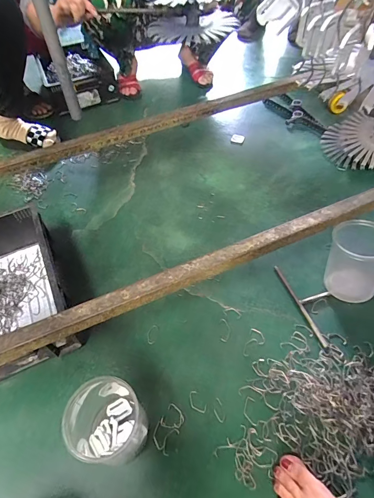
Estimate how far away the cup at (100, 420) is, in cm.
47.2
